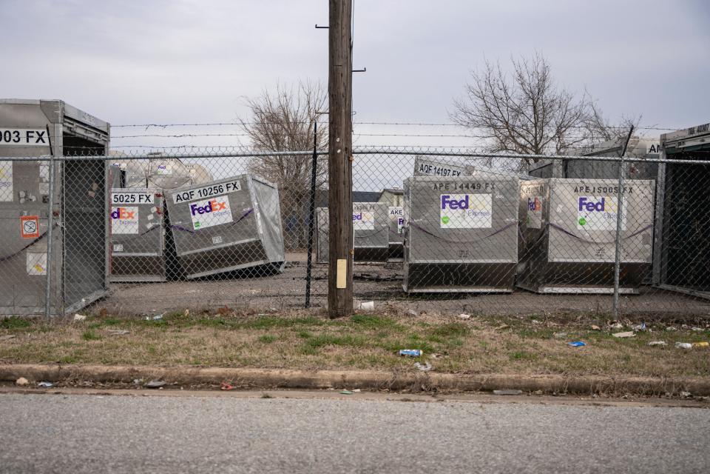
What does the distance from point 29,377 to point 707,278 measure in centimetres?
1134

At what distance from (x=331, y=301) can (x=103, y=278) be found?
450 centimetres

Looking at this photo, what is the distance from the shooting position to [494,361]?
536cm

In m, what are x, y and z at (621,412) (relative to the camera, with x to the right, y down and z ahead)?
(2.08, 1.36, 4.39)

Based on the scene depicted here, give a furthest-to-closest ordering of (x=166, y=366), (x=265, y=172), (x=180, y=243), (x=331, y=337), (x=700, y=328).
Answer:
(x=265, y=172) → (x=180, y=243) → (x=700, y=328) → (x=331, y=337) → (x=166, y=366)

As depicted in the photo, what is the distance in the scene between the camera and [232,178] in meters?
12.2

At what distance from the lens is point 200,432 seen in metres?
3.79

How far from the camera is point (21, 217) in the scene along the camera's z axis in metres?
7.41

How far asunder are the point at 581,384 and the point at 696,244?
773 centimetres

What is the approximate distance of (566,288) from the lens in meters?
10.3

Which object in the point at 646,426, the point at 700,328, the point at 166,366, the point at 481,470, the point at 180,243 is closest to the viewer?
the point at 481,470

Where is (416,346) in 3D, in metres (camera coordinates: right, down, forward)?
(0.64, 1.13, 5.79)

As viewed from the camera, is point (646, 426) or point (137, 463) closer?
point (137, 463)

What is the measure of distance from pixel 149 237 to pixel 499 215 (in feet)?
25.5

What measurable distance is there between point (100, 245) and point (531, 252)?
771cm

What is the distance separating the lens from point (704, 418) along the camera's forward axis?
13.9 ft

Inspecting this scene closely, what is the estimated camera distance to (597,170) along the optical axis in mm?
11953

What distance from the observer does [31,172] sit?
7484 millimetres

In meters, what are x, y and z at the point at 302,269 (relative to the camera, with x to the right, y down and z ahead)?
(-1.49, 0.94, 16.09)

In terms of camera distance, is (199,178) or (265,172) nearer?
(199,178)

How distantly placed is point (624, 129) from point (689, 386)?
24692mm

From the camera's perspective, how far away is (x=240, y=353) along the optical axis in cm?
552

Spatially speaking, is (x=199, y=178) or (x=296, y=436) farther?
(x=199, y=178)
